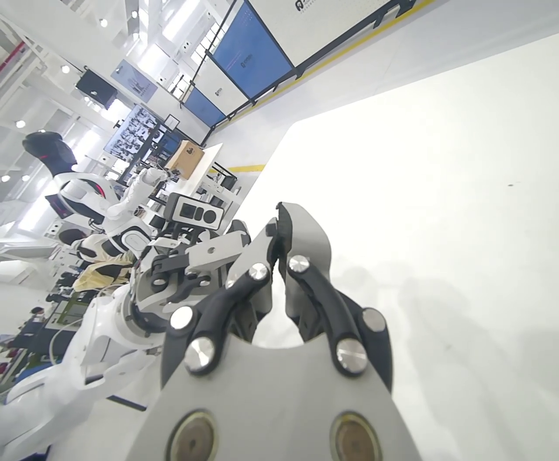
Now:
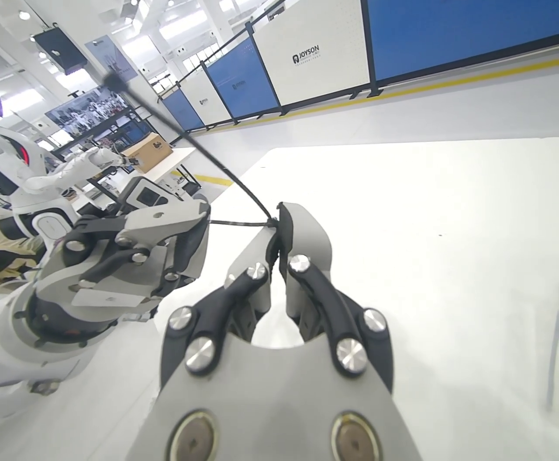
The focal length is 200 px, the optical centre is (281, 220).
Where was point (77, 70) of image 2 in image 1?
[112, 102]
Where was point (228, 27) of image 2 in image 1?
[221, 1]
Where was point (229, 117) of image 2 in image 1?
[246, 99]
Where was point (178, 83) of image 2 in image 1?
[192, 81]
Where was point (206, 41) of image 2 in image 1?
[206, 25]
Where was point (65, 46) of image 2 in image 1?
[98, 83]
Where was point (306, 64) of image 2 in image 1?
[312, 7]
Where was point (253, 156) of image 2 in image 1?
[278, 132]
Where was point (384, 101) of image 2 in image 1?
[417, 15]
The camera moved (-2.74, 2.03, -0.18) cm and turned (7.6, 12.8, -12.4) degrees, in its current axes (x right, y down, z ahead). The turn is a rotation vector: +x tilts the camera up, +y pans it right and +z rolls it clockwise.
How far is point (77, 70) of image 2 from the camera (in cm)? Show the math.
In image 1: (112, 102)
Lens distortion: too large to triangulate
Estimated depth ≈ 352.0 cm
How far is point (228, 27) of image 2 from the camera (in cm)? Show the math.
In image 1: (221, 1)
Lens distortion: too large to triangulate
Estimated depth ≈ 360.0 cm
